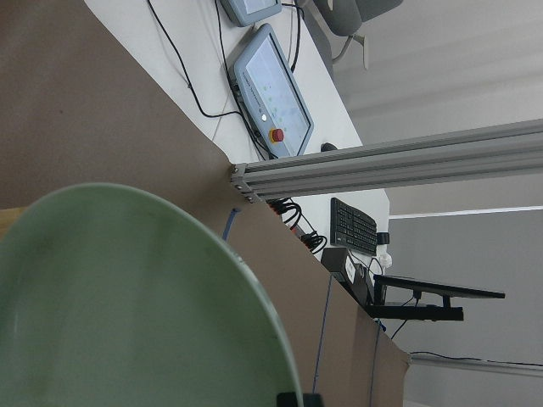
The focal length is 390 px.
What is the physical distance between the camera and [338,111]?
132.6cm

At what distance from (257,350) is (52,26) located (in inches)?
14.23

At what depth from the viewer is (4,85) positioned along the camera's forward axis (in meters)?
0.331

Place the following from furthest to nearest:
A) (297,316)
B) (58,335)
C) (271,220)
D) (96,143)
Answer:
(297,316), (271,220), (96,143), (58,335)

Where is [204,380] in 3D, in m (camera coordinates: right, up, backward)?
(-0.034, -0.088, -0.199)

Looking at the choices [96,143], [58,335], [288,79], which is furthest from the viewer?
[288,79]

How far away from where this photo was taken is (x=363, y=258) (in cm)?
143.8

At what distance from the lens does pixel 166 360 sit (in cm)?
20.4

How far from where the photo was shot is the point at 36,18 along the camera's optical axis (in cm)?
35.8

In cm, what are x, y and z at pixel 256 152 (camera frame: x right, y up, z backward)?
(-3.3, 11.7, -85.7)

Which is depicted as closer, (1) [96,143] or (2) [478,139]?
(1) [96,143]

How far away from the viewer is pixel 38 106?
0.355m

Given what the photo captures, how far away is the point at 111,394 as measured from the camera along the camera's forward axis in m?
0.204

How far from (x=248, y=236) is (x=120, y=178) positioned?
0.817 feet

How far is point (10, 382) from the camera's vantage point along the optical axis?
20.6cm

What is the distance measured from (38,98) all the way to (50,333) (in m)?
0.237

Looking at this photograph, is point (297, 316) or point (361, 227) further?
point (361, 227)

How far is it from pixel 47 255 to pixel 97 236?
30mm

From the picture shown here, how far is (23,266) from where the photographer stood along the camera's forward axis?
214mm

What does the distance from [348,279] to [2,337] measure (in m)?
0.980

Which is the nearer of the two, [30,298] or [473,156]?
[30,298]

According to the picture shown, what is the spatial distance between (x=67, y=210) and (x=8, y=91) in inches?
7.63

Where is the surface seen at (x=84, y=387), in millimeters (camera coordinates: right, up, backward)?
(-98, -96, -207)
